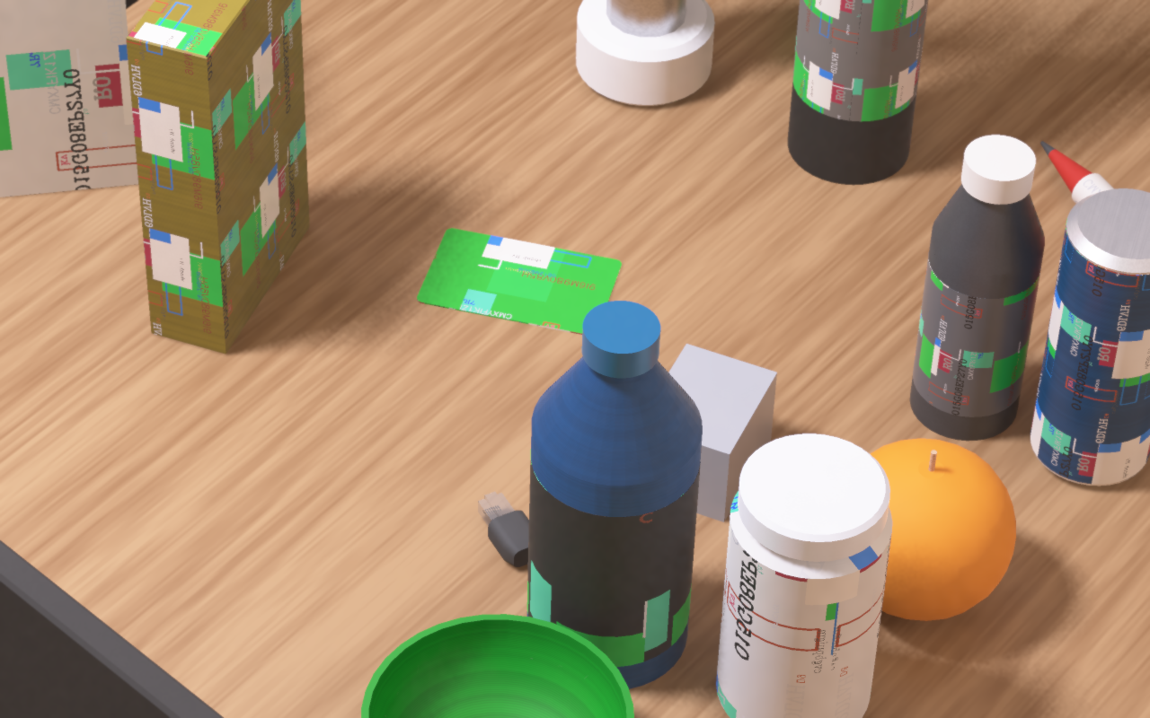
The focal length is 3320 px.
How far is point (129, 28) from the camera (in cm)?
168.0
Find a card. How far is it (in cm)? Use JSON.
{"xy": [517, 280], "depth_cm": 154.9}
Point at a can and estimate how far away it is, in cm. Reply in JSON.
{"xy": [1099, 345], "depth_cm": 140.0}
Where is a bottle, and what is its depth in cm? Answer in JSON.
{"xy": [616, 496], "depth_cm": 128.9}
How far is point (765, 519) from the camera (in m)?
1.269
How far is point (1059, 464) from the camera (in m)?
1.455
